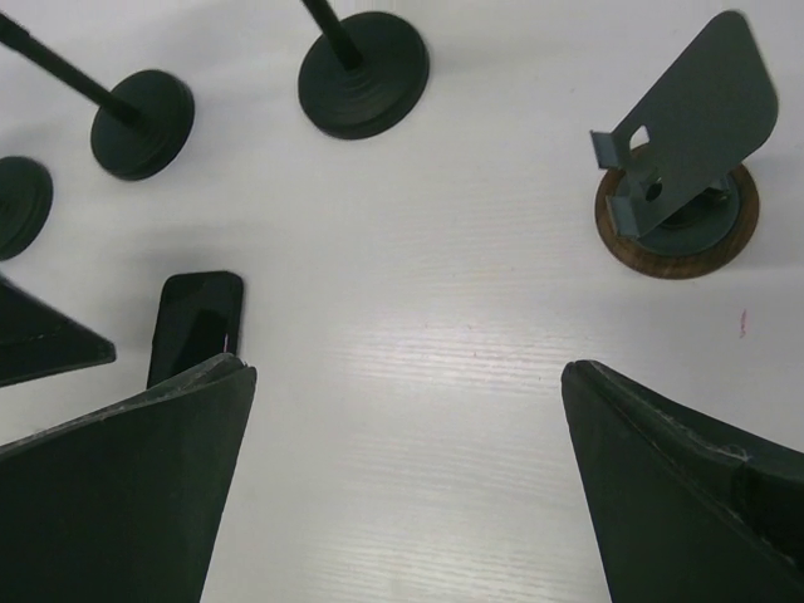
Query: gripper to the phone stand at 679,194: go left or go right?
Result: Right.
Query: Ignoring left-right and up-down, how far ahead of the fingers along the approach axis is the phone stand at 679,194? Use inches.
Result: Roughly 5.0 in.
